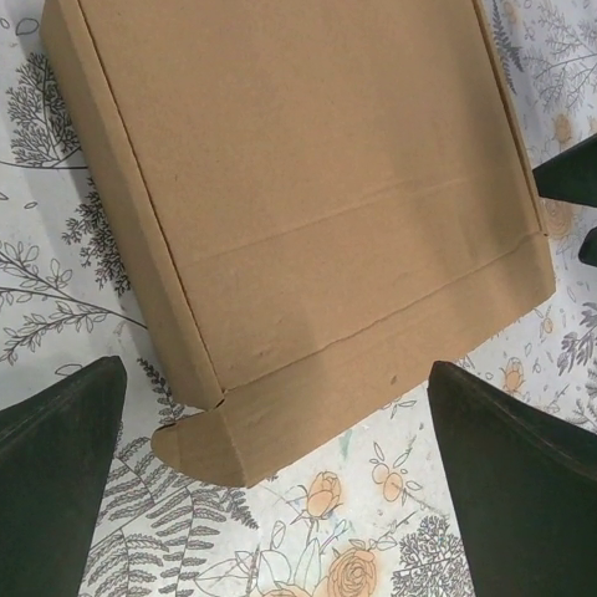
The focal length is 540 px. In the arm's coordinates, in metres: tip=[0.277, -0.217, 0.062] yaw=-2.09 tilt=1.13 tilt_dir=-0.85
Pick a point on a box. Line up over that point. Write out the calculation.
Box: pixel (301, 139)
Where the gripper would land: (241, 373)
Error right in the image ≈ 0.021 m
Error up in the image ≈ 0.081 m
Image right, in the arm's axes = (cos(yaw), sin(yaw)) = (cos(-2.09), sin(-2.09)) = (-0.496, -0.868)
Image up, in the arm's axes = (-sin(yaw), cos(yaw)) = (0.868, -0.496)
Move = error right × image right + error up × image up = 0.021 × (-0.496, -0.868) + 0.081 × (0.868, -0.496) = (0.060, -0.058) m
Goal = tip + move = (0.277, -0.217) + (0.060, -0.058) = (0.337, -0.275) m
Length of the move = √(0.060² + (-0.058)²) = 0.083 m
Lined up already (within 0.02 m)? 0.083 ≥ 0.02, so no
